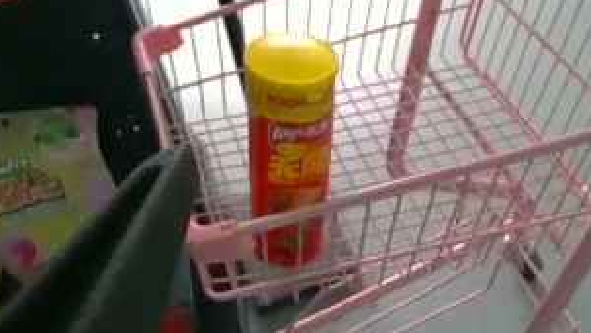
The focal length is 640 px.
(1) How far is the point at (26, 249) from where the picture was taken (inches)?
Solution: 27.4 in.
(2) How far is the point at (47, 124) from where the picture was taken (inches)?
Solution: 25.4 in.
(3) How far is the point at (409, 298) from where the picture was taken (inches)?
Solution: 50.5 in.
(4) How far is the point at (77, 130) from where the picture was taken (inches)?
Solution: 25.2 in.
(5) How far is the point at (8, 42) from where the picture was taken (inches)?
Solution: 30.7 in.
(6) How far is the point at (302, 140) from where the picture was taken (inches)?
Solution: 19.6 in.
